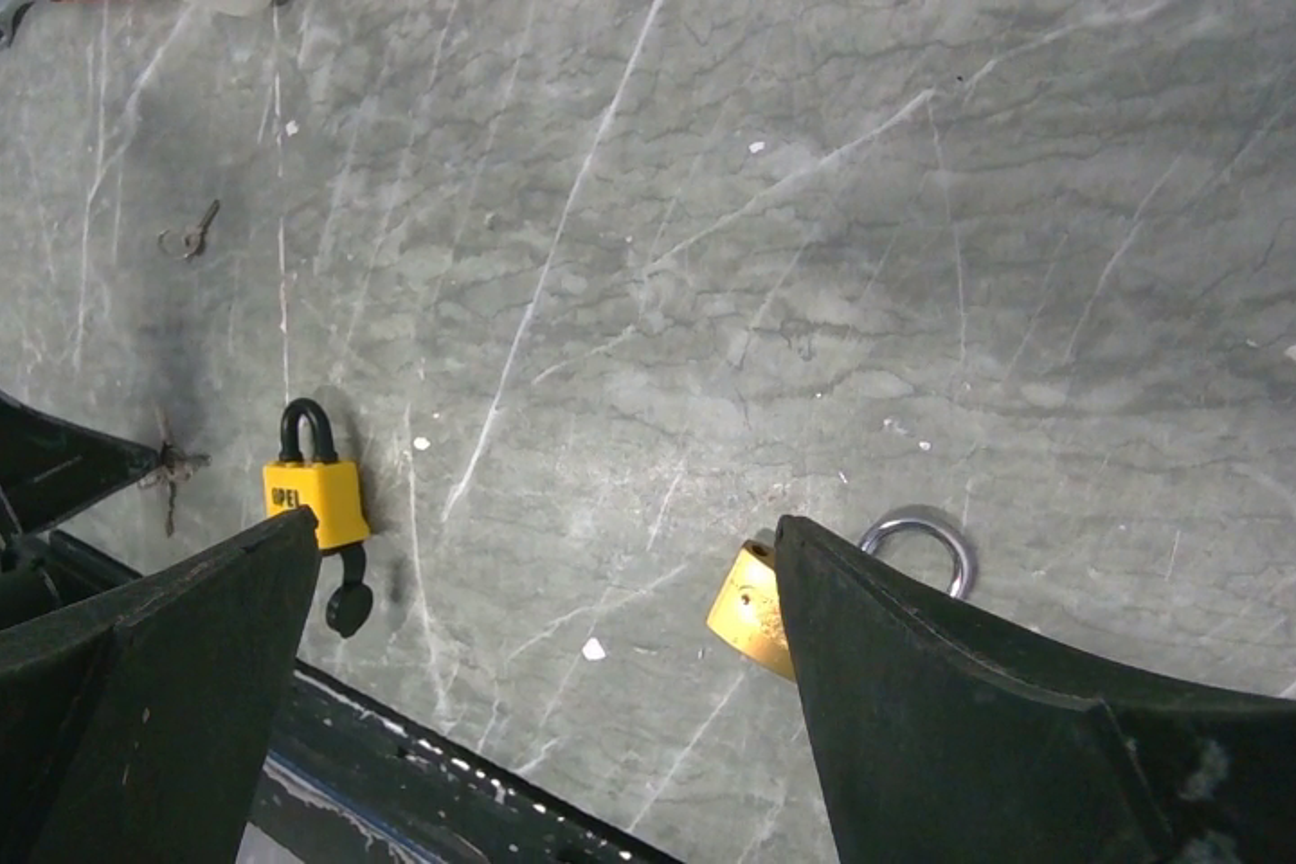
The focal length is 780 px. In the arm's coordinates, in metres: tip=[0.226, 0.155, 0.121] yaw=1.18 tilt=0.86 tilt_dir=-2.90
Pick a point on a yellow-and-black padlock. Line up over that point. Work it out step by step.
Yellow-and-black padlock: pixel (312, 481)
Spot straight below the gripper: (760, 425)
Gap right in the picture ≈ -0.178 m
Gap up in the picture ≈ -0.040 m
Picture right, in the arm's axes = (cos(yaw), sin(yaw)) = (cos(1.18), sin(1.18)) = (0.381, 0.925)
Picture up, in the arm's axes = (-sin(yaw), cos(yaw)) = (-0.925, 0.381)
Move = gap right * picture right + gap up * picture up = -0.178 * (0.381, 0.925) + (-0.040) * (-0.925, 0.381) = (-0.031, -0.180) m
Goal = tip + move = (0.226, 0.155) + (-0.031, -0.180) = (0.195, -0.025) m
Length of the move = sqrt((-0.031)^2 + (-0.180)^2) = 0.183 m
Lined up to begin with (within 0.02 m)? 0.183 >= 0.02, so no
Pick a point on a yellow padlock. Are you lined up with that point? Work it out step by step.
Yellow padlock: pixel (746, 611)
Spot straight below the gripper: (760, 425)
Gap right in the picture ≈ 0.003 m
Gap up in the picture ≈ -0.055 m
Picture right, in the arm's axes = (cos(yaw), sin(yaw)) = (cos(1.18), sin(1.18)) = (0.381, 0.925)
Picture up, in the arm's axes = (-sin(yaw), cos(yaw)) = (-0.925, 0.381)
Move = gap right * picture right + gap up * picture up = 0.003 * (0.381, 0.925) + (-0.055) * (-0.925, 0.381) = (0.052, -0.018) m
Goal = tip + move = (0.226, 0.155) + (0.052, -0.018) = (0.278, 0.137) m
Length of the move = sqrt(0.052^2 + (-0.018)^2) = 0.055 m
Lined up (within 0.02 m)? 0.055 >= 0.02, so no
